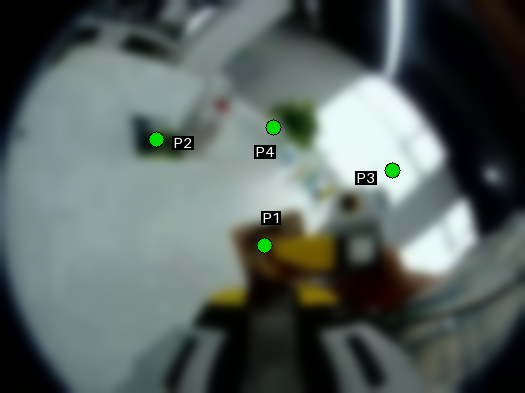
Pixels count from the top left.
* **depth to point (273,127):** 1467 mm
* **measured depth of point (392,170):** 1955 mm
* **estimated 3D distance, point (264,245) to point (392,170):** 2577 mm
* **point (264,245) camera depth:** 112 mm
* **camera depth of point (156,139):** 286 mm
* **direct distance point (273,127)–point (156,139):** 1347 mm
